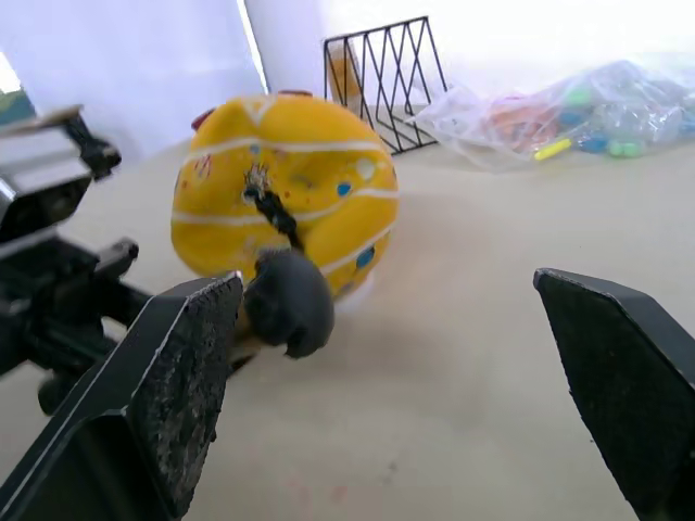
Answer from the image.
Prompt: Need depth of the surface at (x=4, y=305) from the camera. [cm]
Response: ~18.7 cm

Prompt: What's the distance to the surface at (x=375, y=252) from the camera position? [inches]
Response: ~11.9 in

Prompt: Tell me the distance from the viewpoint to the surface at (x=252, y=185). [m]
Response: ~0.322 m

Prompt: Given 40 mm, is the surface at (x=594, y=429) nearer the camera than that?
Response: no

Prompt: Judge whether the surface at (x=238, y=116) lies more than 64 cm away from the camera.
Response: no

